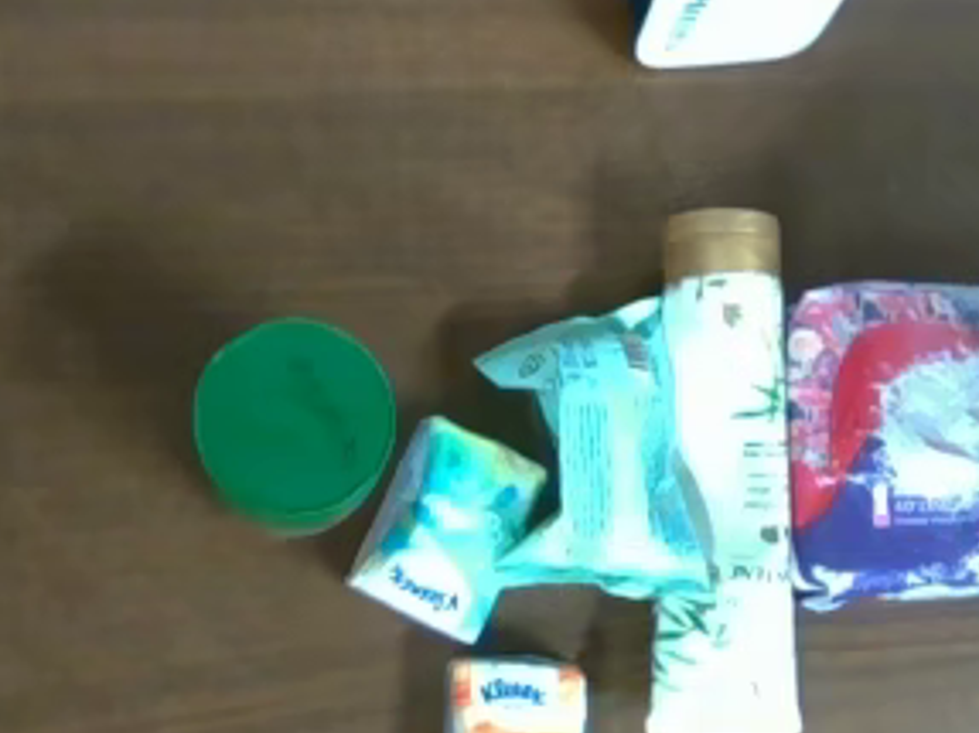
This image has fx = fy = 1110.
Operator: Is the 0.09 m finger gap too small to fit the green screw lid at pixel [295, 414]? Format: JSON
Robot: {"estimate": false}
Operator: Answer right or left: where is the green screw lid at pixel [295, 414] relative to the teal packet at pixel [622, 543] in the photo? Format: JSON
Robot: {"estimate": "left"}
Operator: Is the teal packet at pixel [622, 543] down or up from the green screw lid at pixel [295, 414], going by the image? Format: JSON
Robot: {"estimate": "down"}
